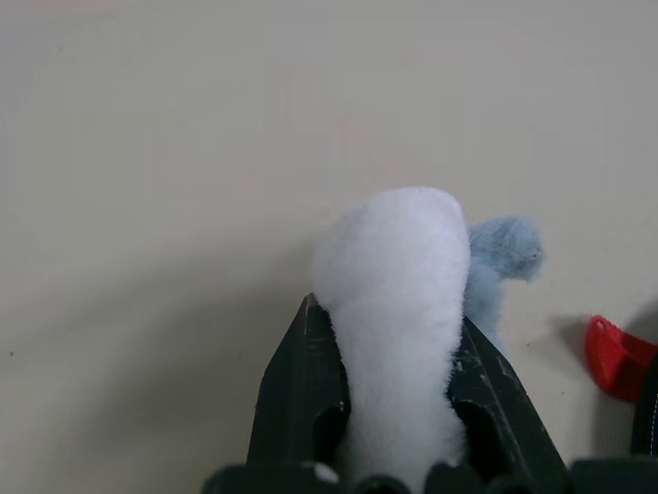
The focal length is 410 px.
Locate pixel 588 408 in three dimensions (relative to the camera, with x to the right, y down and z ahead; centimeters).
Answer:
(8.2, 5.0, 12.5)

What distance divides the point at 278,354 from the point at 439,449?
0.097 ft

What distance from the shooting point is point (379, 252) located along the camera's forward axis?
0.072 m

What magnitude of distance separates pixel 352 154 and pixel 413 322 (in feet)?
0.477

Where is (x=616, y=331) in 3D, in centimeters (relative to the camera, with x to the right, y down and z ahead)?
(9.8, 2.8, 13.6)

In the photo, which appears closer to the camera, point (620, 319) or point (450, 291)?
point (450, 291)

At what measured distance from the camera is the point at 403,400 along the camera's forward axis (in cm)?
6.0

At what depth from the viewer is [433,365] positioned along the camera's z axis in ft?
0.205

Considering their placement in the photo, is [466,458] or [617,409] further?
[617,409]

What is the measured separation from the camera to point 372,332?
6.6 centimetres

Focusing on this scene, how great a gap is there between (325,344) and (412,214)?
0.028m

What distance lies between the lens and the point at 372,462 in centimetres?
5.9

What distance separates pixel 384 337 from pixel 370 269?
0.49 inches

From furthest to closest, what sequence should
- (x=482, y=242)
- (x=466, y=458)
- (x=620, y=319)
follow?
(x=620, y=319)
(x=482, y=242)
(x=466, y=458)

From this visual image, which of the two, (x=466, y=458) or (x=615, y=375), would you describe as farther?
(x=615, y=375)

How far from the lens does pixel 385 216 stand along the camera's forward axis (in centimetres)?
7.5

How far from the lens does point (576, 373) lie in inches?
5.16

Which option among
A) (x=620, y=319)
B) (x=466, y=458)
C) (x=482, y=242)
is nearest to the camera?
(x=466, y=458)

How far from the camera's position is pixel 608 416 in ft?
0.406

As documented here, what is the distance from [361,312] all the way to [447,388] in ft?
0.059

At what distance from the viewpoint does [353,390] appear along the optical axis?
6.3 cm

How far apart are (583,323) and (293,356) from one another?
0.122 metres

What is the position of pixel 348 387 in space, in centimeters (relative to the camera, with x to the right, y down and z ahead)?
(0.3, 2.1, 6.3)
